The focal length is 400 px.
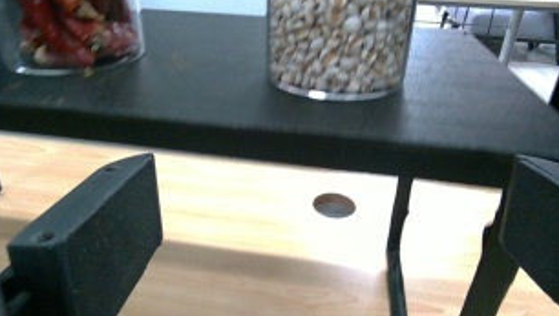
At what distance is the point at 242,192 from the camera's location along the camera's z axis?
47.4cm

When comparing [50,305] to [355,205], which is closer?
[50,305]

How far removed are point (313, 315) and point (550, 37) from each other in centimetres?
391.5

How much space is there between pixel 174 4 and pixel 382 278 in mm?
1916

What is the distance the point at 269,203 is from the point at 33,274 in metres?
0.396

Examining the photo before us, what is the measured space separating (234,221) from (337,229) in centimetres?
10.8

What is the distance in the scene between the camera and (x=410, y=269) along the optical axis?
14.45 inches

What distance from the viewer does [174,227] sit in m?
0.416

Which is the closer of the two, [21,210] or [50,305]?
[50,305]

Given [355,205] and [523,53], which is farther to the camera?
[523,53]

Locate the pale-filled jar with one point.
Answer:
[342,13]

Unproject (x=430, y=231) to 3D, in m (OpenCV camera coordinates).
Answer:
(0.160, 0.077, 0.417)

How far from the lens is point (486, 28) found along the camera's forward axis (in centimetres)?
242.9

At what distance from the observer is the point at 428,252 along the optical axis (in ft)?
1.270

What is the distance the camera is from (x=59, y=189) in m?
0.466

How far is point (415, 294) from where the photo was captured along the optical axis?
0.342 metres

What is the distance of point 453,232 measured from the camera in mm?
415

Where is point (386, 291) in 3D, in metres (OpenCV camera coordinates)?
(0.093, 0.116, 0.344)
